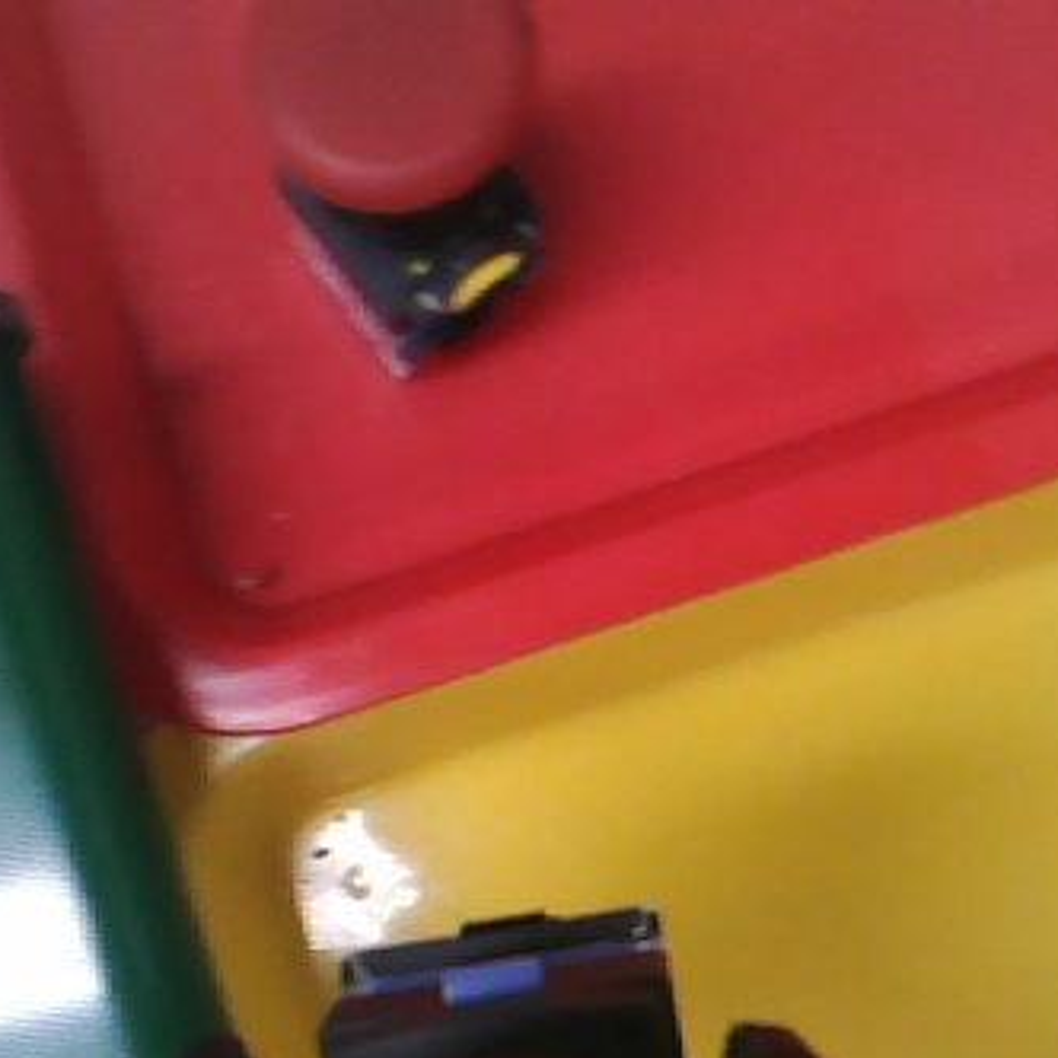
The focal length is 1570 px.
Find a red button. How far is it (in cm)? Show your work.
Position in the image: (390, 103)
Endpoints: (259, 106), (524, 106)
Span in pixels = 524 - 259 = 265 px
Real span ≈ 3.5 cm
Distance from the camera = focal length · real span / span in pixels = 1570 · 3.5 / 265 = 20.7 cm
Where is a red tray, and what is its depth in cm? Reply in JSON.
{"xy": [900, 262], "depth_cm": 28.3}
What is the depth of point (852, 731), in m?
0.275
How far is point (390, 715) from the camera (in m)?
0.249
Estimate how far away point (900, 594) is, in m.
0.270
